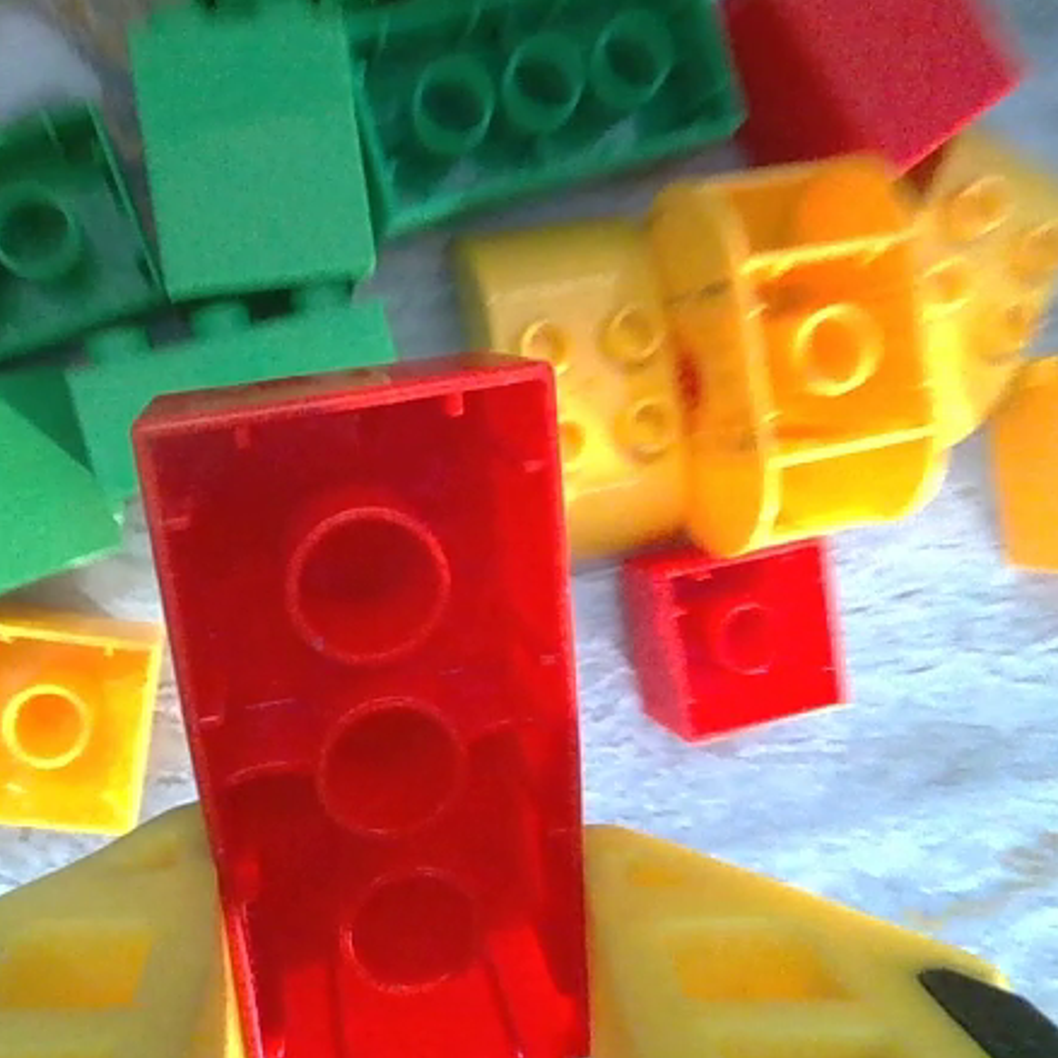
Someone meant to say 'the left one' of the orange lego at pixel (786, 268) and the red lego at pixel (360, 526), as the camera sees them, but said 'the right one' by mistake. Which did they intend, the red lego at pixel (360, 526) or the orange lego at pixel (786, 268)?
the red lego
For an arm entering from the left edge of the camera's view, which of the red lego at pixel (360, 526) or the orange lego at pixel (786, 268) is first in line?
the red lego
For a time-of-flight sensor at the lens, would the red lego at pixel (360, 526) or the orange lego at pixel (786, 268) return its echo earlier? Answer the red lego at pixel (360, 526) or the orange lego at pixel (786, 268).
the red lego
